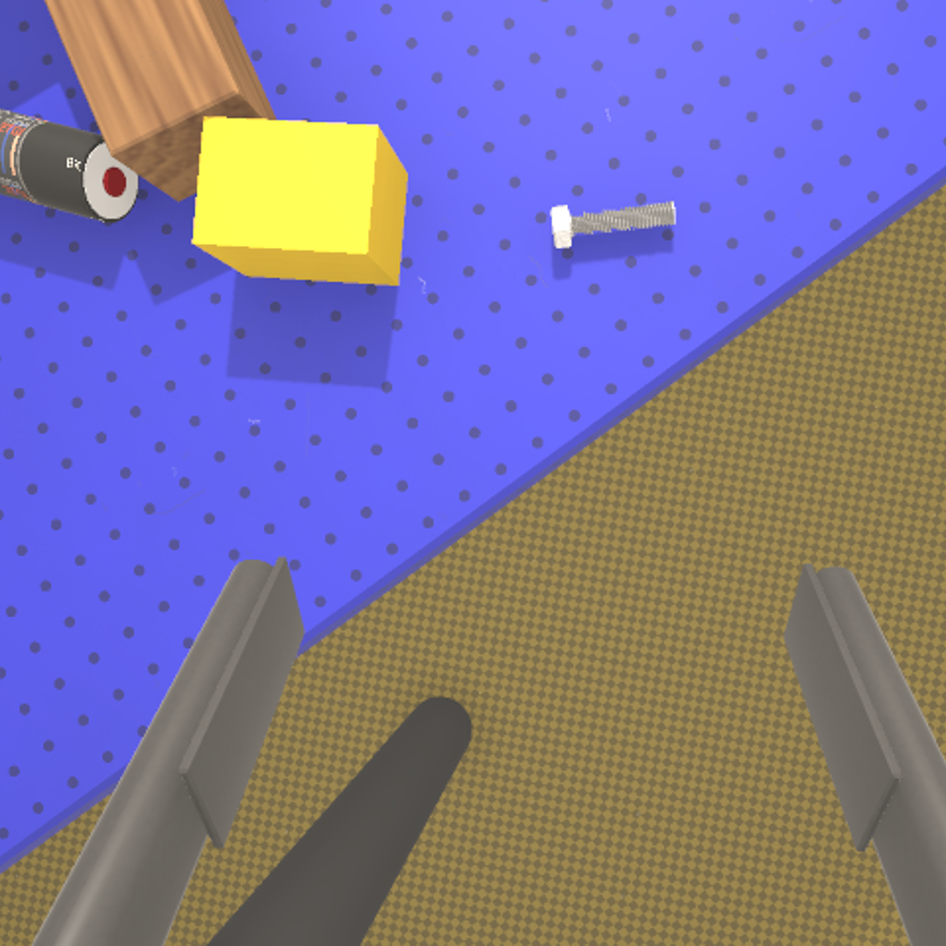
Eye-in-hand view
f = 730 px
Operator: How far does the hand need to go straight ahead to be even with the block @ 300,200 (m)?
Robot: 0.09 metres
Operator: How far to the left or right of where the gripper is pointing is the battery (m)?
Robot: left: 0.13 metres
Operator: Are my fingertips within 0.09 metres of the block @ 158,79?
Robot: no
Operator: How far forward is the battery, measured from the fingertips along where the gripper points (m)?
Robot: 0.11 metres
